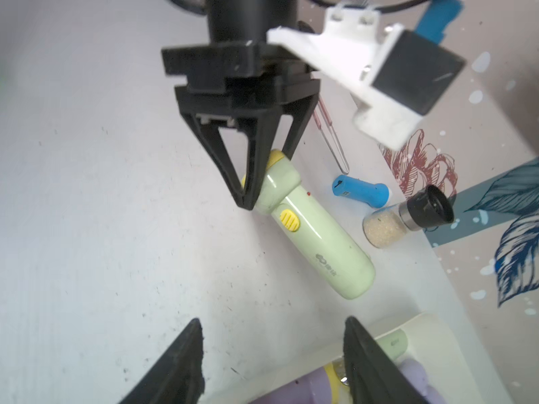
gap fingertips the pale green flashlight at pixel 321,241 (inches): 3
